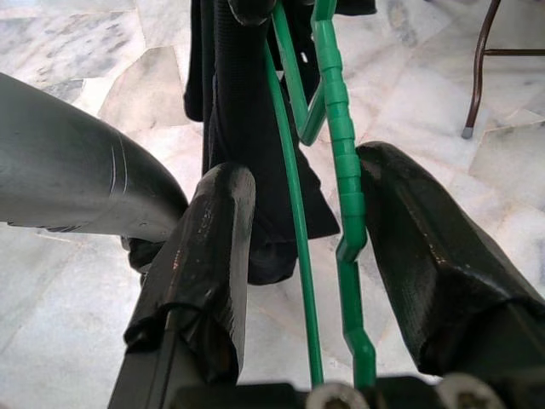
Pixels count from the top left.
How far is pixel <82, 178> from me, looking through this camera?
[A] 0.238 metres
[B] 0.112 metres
[A]
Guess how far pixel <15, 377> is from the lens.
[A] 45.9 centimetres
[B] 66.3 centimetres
[B]
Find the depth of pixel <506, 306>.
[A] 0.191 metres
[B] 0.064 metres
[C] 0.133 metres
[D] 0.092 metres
[B]
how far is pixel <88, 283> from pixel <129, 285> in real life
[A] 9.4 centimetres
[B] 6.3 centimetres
[A]
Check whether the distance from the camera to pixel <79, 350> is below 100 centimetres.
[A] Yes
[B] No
[A]
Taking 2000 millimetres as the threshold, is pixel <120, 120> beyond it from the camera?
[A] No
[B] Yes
[A]
